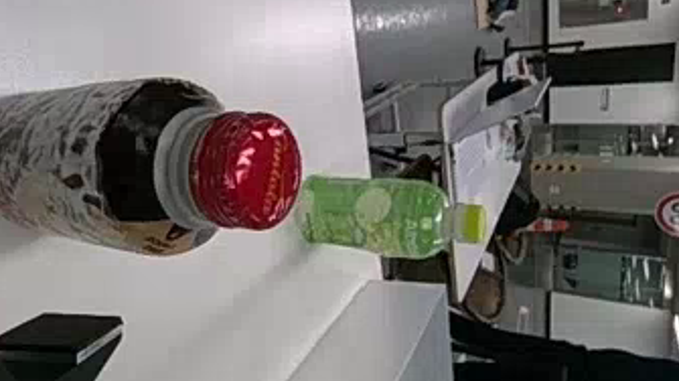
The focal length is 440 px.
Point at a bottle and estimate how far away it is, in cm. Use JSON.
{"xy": [122, 167], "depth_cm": 13.3}
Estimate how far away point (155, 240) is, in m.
0.14
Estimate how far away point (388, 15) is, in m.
2.68
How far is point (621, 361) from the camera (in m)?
1.78
